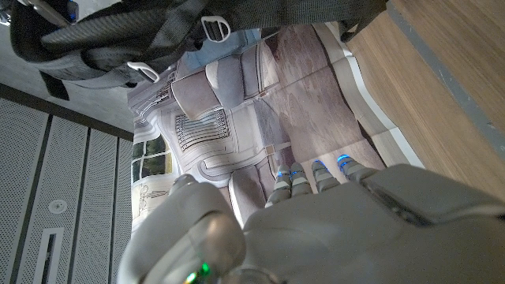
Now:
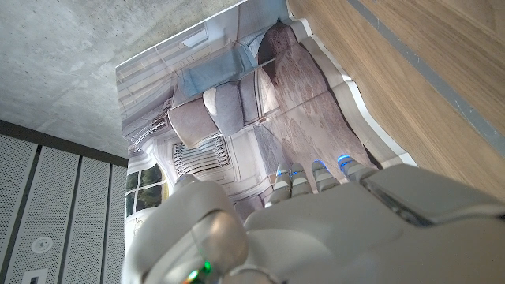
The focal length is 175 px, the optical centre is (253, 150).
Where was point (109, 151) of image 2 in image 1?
[115, 125]
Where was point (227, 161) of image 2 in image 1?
[227, 133]
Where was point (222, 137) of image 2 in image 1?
[222, 110]
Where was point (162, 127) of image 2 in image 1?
[165, 99]
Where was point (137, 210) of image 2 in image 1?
[143, 176]
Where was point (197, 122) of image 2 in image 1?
[199, 95]
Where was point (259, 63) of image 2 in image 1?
[262, 36]
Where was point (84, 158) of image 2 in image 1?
[93, 129]
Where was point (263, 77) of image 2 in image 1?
[265, 51]
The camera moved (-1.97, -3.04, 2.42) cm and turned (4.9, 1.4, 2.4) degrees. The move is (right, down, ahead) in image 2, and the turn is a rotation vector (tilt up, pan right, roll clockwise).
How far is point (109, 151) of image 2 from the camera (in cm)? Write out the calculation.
Match in image 1: (115, 125)
Lens distortion: small
With the camera's turn undone = (115, 125) rotated by (-4.9, -1.4, -2.4) degrees = (108, 146)
Parallax in y = 146 - 151 = -5 px, too small to triangulate
Estimated depth: about 139.8 cm
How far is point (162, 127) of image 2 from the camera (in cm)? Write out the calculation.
Match in image 1: (165, 99)
Lens distortion: small
With the camera's turn undone = (165, 99) rotated by (-4.9, -1.4, -2.4) degrees = (160, 118)
Parallax in y = 118 - 127 = -9 px, too small to triangulate
Estimated depth: about 67.1 cm
